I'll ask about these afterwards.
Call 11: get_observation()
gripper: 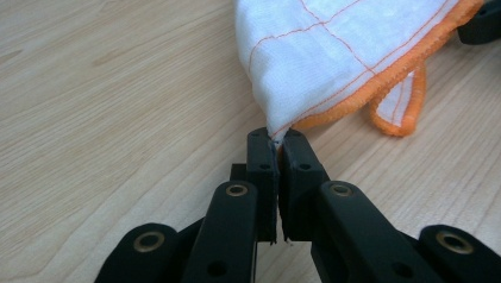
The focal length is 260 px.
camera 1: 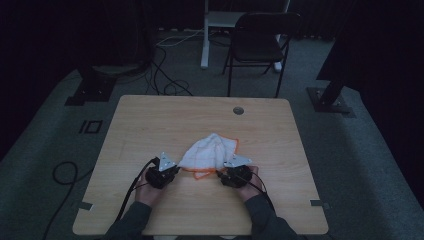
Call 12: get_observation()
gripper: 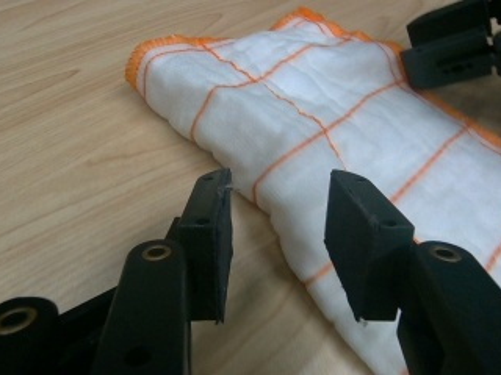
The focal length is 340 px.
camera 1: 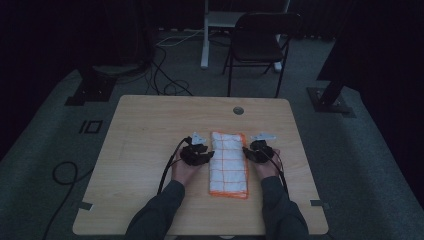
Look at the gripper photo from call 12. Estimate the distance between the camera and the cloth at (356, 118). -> Looks like 17.0 centimeters.
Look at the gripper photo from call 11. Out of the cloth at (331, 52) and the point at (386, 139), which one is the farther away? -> The point at (386, 139) is further away.
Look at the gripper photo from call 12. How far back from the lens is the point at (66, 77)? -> 17.4 centimeters, roughly.
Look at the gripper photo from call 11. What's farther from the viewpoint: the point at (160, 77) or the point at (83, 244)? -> I think the point at (160, 77).
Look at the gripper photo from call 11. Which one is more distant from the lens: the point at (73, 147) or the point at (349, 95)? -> That would be the point at (73, 147).
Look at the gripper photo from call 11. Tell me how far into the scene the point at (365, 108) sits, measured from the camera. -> 14.5 centimeters, roughly.
